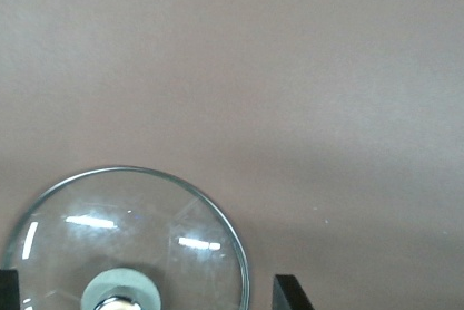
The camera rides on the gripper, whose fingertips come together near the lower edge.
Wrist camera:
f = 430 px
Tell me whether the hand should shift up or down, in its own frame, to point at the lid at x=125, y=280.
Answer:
down
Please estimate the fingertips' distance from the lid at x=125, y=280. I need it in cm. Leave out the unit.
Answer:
22.3
